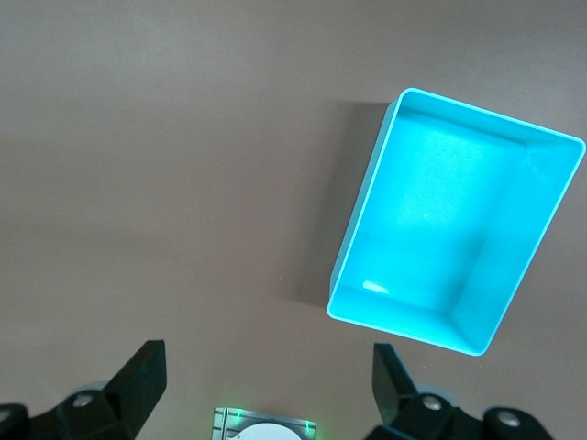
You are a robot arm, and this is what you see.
**Question:** Estimate the distance from the camera to the spot at pixel (20,165). Answer in a sentence.
**Answer:** In this image, the depth of the spot at pixel (20,165) is roughly 56.1 centimetres.

**Question:** How much further from the camera does the spot at pixel (548,179) appear to be than the spot at pixel (155,388)? Answer in a sentence.
**Answer:** The depth gap between the spot at pixel (155,388) and the farther spot at pixel (548,179) is 32.0 centimetres.

**Question:** From where this photo was taken, how far away is the spot at pixel (474,369)? Answer in a sentence.
**Answer:** The camera sees the spot at pixel (474,369) at a depth of 62.9 centimetres.

**Question:** Find the real distance, not the image one, between the spot at pixel (275,54) and the spot at pixel (474,369). Answer in a sentence.
**Answer:** A straight line from the spot at pixel (275,54) to the spot at pixel (474,369) would be 62.6 centimetres long.

**Question:** the depth at the spot at pixel (475,38)? Answer in a sentence.
**Answer:** The distance from the camera to the spot at pixel (475,38) is 49.3 centimetres.

**Question:** Are the camera and the spot at pixel (413,247) more than 100 centimetres apart?
**Answer:** No

